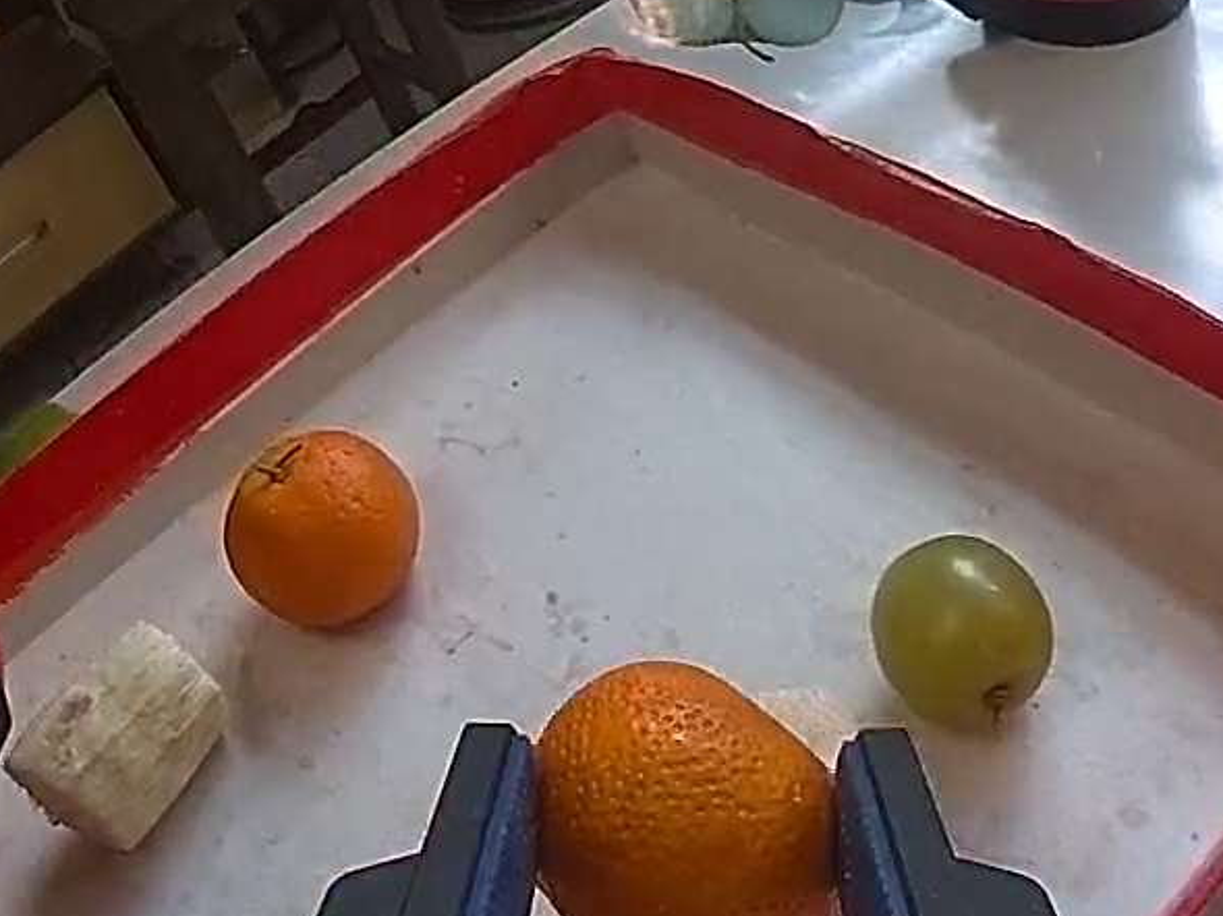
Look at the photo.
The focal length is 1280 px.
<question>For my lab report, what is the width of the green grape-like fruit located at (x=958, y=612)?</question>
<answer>2.4 centimeters</answer>
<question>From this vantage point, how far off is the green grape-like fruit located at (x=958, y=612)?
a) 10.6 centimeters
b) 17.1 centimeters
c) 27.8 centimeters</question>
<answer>b)</answer>
